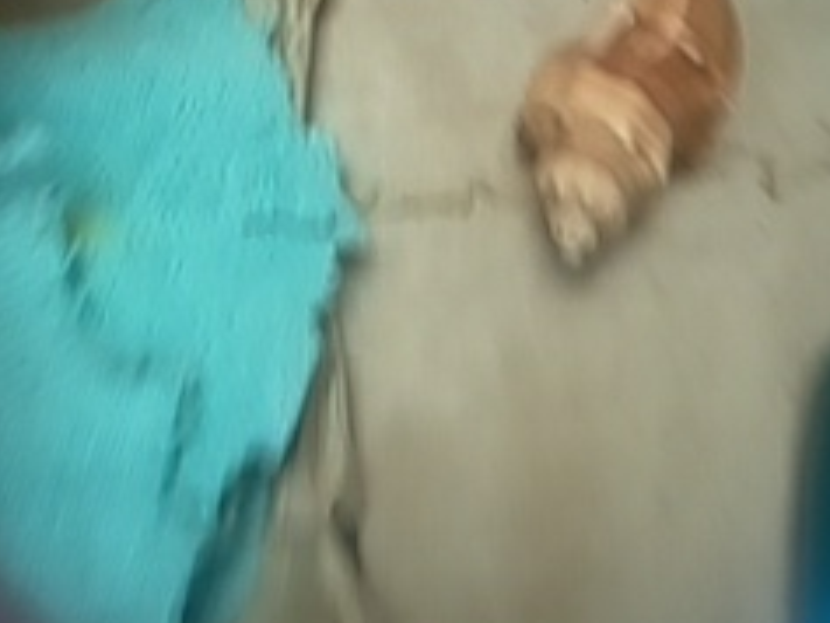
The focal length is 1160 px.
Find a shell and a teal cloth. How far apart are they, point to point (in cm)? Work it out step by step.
Shell: at (628, 103), depth ≈ 16.7 cm
Teal cloth: at (43, 281), depth ≈ 15.9 cm
Difference in the image plane ≈ 8.6 cm
Depth difference = 16.7 - 15.9 = 0.8 cm
Distance = sqrt(difference in the image plane^2 + depth difference^2) = sqrt(8.6^2 + 0.8^2) = 8.6 cm
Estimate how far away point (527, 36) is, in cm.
19.5
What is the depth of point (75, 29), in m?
0.181
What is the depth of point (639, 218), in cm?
19.1
